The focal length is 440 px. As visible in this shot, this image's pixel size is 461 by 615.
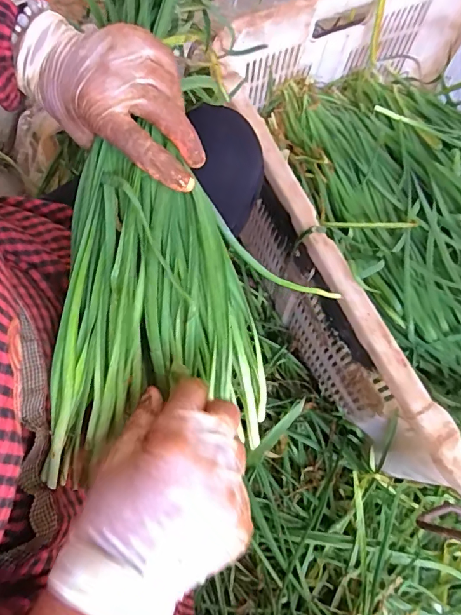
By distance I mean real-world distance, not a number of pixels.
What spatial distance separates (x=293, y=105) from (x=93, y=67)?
0.508 meters

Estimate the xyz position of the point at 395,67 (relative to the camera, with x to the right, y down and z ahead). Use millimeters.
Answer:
(284, -432, 844)

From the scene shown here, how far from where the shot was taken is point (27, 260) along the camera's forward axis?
1.156 feet

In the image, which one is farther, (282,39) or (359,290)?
(282,39)

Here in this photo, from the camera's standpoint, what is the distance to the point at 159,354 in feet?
1.017

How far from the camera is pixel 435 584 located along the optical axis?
26.26 inches

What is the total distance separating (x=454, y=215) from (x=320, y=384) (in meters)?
0.311

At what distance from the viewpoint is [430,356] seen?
59.4cm

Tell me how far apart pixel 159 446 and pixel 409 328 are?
1.456 ft

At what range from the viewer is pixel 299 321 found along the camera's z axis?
0.689 metres

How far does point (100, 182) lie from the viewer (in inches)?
12.30

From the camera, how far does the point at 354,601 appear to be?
0.590 m

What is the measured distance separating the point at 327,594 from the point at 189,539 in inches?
18.92

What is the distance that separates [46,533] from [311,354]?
514 mm

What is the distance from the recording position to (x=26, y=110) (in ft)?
2.628

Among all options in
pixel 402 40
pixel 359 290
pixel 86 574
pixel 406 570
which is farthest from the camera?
pixel 402 40

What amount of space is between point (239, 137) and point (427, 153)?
343 mm

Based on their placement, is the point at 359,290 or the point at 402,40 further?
the point at 402,40

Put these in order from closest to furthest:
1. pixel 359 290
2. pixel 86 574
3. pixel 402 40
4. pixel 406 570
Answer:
pixel 86 574, pixel 359 290, pixel 406 570, pixel 402 40

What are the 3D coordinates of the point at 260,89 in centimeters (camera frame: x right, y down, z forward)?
(3.9, -35.4, 72.8)

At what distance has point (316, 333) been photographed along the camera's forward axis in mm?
648

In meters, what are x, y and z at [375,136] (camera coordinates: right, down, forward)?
(0.211, -0.261, 0.713)
